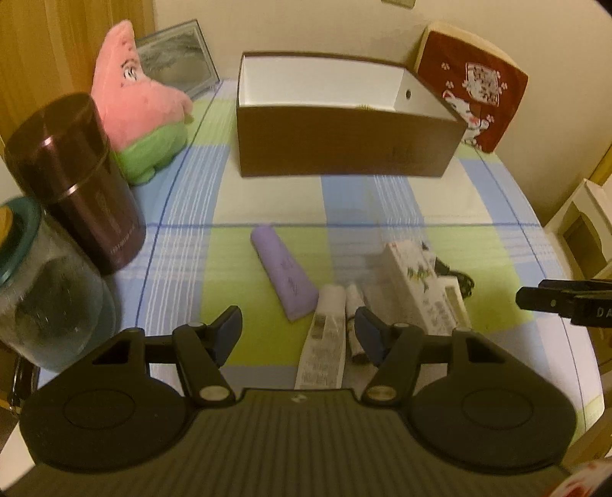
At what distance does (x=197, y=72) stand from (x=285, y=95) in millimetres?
207

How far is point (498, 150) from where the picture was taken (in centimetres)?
82.1

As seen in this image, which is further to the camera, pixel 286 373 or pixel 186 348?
pixel 286 373

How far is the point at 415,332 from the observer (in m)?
0.094

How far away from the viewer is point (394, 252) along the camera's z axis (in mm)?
282

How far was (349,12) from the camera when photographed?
0.492m

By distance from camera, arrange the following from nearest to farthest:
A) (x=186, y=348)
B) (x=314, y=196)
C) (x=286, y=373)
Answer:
(x=186, y=348) → (x=286, y=373) → (x=314, y=196)

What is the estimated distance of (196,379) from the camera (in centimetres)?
6.5

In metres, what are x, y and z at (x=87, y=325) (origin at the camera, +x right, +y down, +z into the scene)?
(-0.186, 0.074, 0.193)

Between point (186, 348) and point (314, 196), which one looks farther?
point (314, 196)

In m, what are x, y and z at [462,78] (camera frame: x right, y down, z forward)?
(0.333, -0.334, 0.437)

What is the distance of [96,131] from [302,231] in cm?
26.8

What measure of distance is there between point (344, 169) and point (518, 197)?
390 mm

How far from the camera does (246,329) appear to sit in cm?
28.1

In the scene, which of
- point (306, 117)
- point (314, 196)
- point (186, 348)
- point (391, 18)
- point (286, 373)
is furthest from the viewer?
point (391, 18)

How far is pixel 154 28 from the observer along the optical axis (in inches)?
18.14

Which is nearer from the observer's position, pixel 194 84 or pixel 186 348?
pixel 186 348

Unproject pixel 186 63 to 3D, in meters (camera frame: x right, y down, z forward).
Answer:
(-0.239, -0.383, 0.486)

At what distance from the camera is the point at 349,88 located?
0.541m

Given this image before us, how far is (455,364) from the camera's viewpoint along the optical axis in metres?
0.067

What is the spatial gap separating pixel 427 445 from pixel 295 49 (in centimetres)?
73.1

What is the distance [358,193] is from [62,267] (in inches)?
14.87

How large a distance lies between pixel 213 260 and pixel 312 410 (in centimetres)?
28.9
